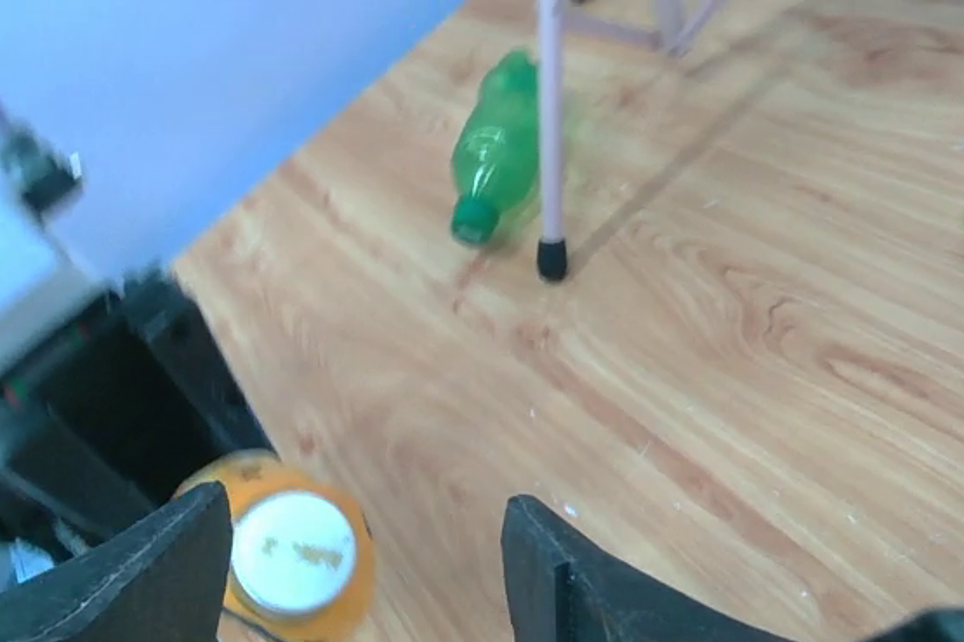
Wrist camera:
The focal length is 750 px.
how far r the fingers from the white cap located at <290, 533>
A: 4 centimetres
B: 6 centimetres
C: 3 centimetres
A
